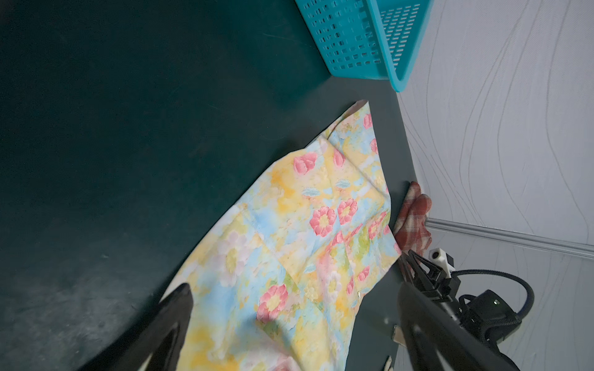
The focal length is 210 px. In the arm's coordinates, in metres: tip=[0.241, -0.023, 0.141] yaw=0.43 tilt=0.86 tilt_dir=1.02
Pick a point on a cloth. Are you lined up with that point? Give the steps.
Cloth: pixel (283, 268)
Where the gripper would land if it went straight down: (189, 236)
Gap right in the image: about 0.115 m
Gap up in the image: about -0.063 m
Image right, in the arm's axes = (cos(yaw), sin(yaw)) = (cos(0.43), sin(0.43)) = (0.909, 0.417)
Image up, in the arm's axes = (-sin(yaw), cos(yaw)) = (-0.417, 0.909)
Move = gap right * image right + gap up * image up = 0.115 * (0.909, 0.417) + (-0.063) * (-0.417, 0.909) = (0.131, -0.009) m
Target = tip + move = (0.241, -0.023) + (0.131, -0.009) = (0.372, -0.032) m
Distance to move = sqrt(0.131^2 + (-0.009)^2) = 0.131 m
Lined up (within 0.02 m)? 0.131 >= 0.02, so no
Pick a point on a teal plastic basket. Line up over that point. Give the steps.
Teal plastic basket: pixel (368, 34)
Where the gripper would land if it went straight down: (189, 236)
Gap right in the image: about 0.168 m
Gap up in the image: about 0.203 m
Image right, in the arm's axes = (cos(yaw), sin(yaw)) = (cos(0.43), sin(0.43)) = (0.909, 0.417)
Image up, in the arm's axes = (-sin(yaw), cos(yaw)) = (-0.417, 0.909)
Move = gap right * image right + gap up * image up = 0.168 * (0.909, 0.417) + 0.203 * (-0.417, 0.909) = (0.068, 0.255) m
Target = tip + move = (0.241, -0.023) + (0.068, 0.255) = (0.309, 0.232) m
Distance to move = sqrt(0.068^2 + 0.255^2) = 0.264 m
Lined up before moving (within 0.02 m)? 0.264 >= 0.02, so no
